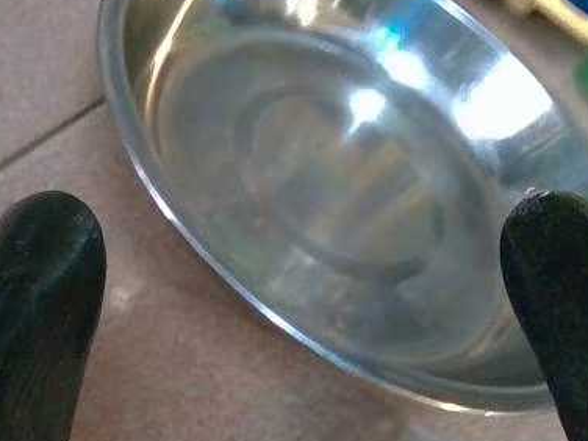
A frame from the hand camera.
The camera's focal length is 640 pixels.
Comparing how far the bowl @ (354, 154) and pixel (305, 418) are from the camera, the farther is the bowl @ (354, 154).
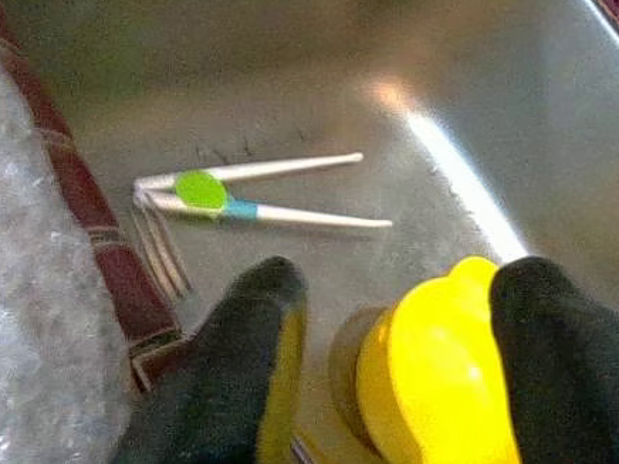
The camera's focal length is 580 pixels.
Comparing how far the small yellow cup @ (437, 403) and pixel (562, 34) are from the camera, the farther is pixel (562, 34).
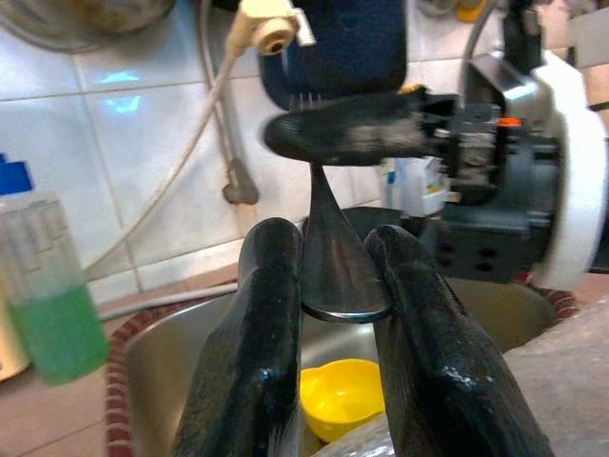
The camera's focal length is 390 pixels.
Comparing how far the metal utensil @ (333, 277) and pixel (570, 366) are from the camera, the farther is pixel (570, 366).
